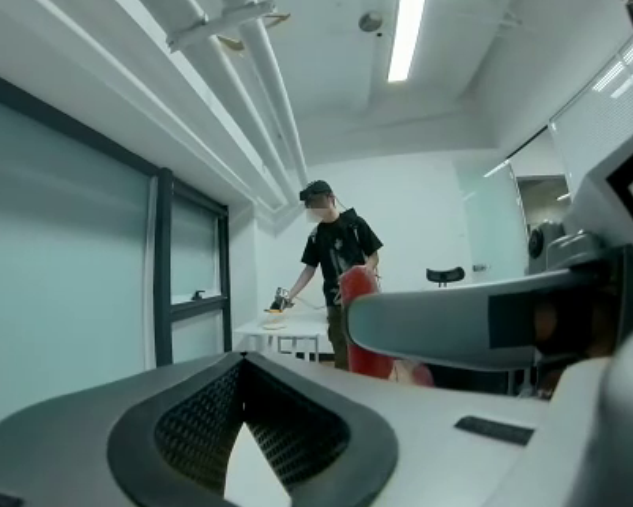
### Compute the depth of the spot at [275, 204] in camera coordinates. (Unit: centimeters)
287.1

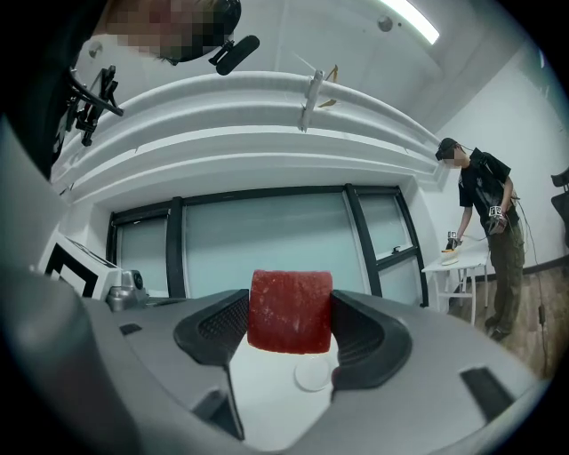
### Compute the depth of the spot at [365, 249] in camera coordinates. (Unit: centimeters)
115.3

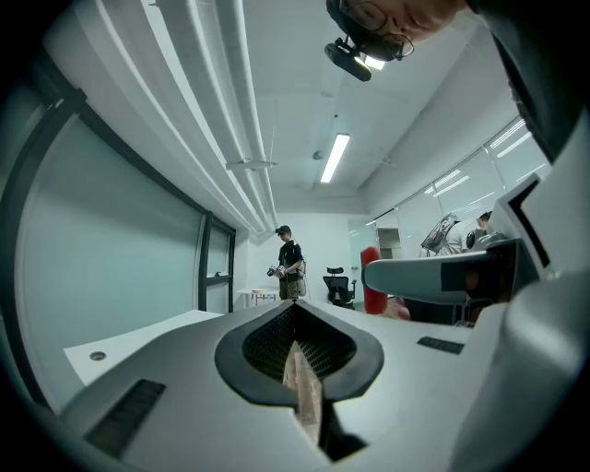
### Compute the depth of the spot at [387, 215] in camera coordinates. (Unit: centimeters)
344.3

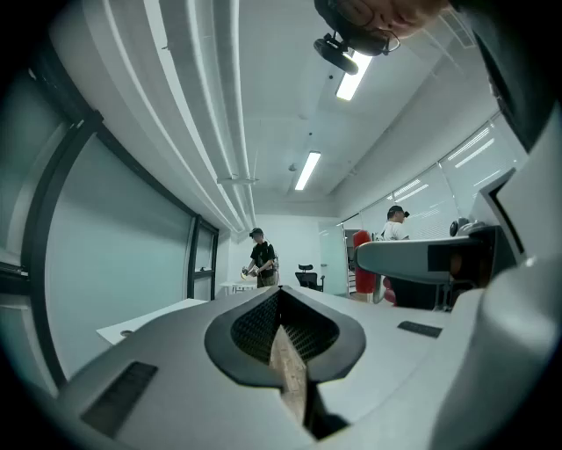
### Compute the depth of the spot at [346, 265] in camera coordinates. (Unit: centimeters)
370.3

